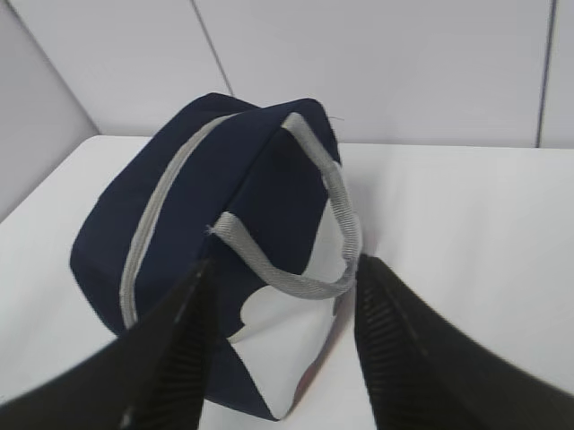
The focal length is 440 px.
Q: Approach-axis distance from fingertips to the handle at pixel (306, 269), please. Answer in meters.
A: 0.196 m.
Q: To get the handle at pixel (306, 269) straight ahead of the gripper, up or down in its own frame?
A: Down.
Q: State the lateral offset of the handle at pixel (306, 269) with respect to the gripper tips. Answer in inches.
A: 0.8 in right.
